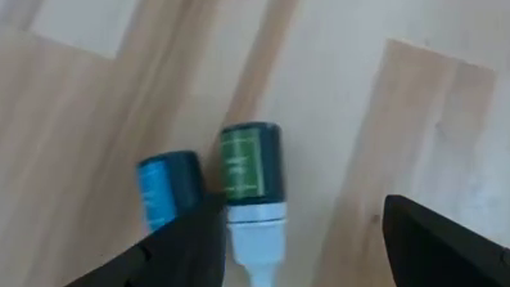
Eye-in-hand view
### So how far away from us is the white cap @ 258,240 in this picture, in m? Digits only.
0.124

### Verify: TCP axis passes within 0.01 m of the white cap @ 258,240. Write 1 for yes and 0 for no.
0

